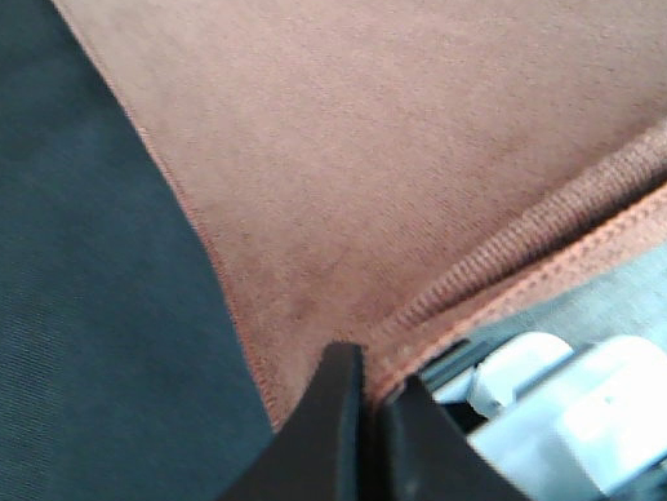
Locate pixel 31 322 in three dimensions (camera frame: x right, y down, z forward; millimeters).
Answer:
(-170, 40, 372)

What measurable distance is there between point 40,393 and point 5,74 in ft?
0.611

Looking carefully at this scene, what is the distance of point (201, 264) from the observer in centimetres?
39.4

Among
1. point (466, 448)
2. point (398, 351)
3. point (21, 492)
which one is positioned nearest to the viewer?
point (466, 448)

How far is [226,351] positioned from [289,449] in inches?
12.45

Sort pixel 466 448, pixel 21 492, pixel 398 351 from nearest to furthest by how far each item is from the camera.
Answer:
1. pixel 466 448
2. pixel 398 351
3. pixel 21 492

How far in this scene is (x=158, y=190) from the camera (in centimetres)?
39.3

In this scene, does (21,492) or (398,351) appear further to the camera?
(21,492)

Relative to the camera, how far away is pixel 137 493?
37.4 cm

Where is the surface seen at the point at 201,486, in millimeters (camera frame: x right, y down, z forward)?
(-76, 136, 381)

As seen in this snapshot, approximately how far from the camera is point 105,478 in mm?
371

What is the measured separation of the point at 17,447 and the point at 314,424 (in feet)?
1.097

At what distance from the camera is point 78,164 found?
1.265ft

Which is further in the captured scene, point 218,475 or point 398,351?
point 218,475

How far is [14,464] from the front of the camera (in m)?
0.363

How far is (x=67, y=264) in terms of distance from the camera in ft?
1.242

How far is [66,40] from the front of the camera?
15.44 inches

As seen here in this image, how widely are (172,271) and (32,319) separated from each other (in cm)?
7.9

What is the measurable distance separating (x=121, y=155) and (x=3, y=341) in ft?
0.405

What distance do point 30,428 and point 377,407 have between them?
0.329m

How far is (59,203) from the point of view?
381 mm

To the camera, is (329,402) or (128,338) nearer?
(329,402)

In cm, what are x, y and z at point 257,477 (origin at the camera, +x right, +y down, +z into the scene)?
(-0.9, 2.6, 7.6)
